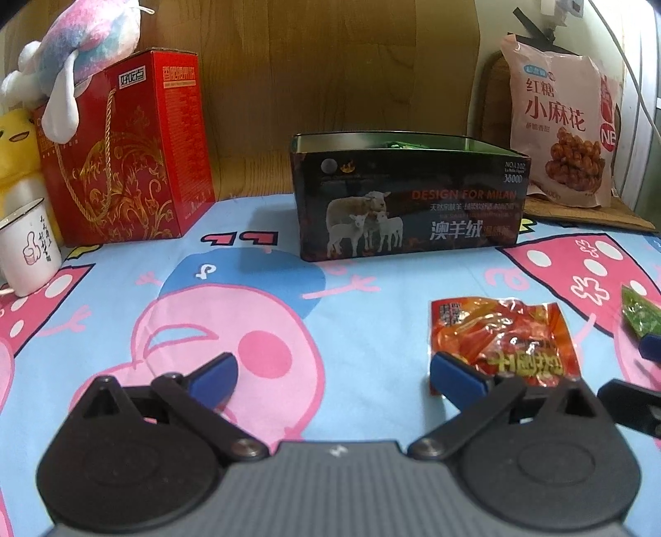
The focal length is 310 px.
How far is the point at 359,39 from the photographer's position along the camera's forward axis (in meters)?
0.287

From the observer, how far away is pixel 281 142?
1.215 ft

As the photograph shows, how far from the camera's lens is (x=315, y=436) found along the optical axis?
12.5cm

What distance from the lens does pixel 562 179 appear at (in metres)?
0.327

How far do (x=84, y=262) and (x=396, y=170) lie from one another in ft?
1.094

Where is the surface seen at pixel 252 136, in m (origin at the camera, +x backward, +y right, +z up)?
(-0.359, -0.112, 0.191)

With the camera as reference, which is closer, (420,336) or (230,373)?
(230,373)

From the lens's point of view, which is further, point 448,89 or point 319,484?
point 448,89

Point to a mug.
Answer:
(27, 248)

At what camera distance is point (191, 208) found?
12.08 inches

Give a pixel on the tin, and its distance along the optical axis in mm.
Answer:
[409, 203], 221 mm

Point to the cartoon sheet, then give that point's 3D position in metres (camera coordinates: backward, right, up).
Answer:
(124, 289), at (-0.212, -0.179, -0.005)

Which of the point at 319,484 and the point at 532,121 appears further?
the point at 532,121

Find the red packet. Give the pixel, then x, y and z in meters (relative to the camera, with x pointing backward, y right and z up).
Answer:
[504,339], at (-0.150, 0.092, -0.031)

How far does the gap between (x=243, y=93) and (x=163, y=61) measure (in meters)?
0.134

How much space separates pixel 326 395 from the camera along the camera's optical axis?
0.469 ft

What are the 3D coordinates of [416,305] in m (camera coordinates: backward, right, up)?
(-0.194, 0.050, -0.014)

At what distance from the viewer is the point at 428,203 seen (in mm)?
223

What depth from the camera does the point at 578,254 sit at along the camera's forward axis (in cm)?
24.3

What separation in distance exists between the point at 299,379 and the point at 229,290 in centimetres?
9.5

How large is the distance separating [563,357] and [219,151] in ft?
1.403

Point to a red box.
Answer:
(128, 153)
